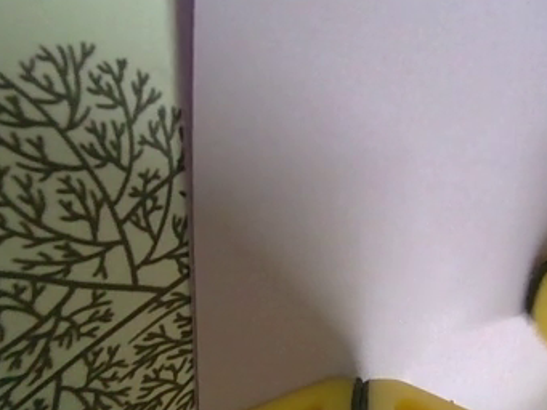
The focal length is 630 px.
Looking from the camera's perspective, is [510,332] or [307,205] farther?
[510,332]

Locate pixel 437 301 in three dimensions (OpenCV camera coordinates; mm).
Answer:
(27, 16, 100)

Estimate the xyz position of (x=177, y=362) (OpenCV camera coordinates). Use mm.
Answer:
(-11, 18, 74)

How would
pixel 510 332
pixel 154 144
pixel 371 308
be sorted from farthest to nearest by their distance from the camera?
pixel 510 332
pixel 371 308
pixel 154 144

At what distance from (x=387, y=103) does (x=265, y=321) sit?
0.105 ft

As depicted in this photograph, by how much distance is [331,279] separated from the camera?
85 mm

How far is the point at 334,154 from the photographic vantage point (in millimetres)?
78

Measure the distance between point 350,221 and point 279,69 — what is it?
0.079 feet

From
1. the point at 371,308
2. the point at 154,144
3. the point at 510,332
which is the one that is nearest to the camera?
the point at 154,144

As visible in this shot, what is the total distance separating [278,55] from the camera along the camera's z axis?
0.226 ft

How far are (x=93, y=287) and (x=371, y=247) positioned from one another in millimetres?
39

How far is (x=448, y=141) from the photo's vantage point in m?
0.09

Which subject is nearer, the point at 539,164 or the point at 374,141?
the point at 374,141

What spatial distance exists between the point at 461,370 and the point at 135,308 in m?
0.07

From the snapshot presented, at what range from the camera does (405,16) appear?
7.8 centimetres

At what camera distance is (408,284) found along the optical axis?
9.4 cm

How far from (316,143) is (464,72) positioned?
28 millimetres

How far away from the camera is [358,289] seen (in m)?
0.09

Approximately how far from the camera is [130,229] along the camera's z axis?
0.07 meters

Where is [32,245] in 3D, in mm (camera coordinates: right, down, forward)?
(-22, 4, 60)

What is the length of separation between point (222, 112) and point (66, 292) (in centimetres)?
2.4

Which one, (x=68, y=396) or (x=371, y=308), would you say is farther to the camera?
(x=371, y=308)

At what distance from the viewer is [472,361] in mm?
113
